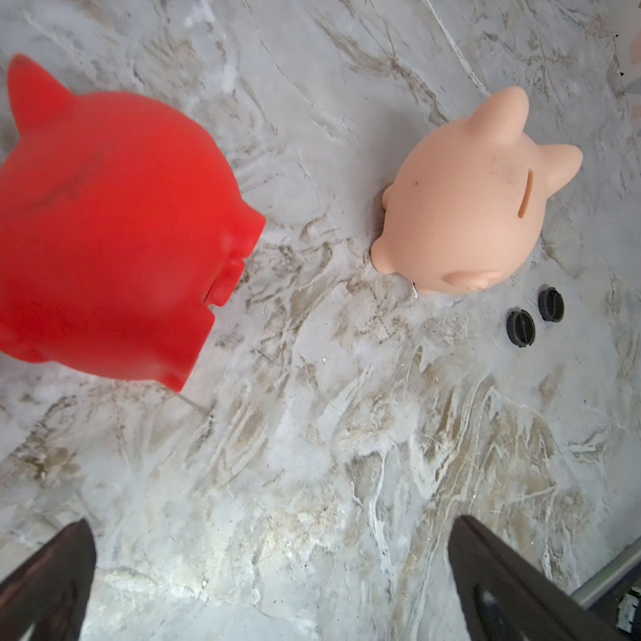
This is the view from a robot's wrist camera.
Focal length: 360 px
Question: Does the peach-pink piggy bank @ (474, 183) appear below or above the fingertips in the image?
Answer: above

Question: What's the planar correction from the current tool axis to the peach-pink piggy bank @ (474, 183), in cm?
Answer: right: 12.5 centimetres, up: 6.4 centimetres

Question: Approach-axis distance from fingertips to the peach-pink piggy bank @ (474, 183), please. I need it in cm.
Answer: 17.7 centimetres

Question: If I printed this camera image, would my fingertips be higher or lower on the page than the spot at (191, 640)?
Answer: higher

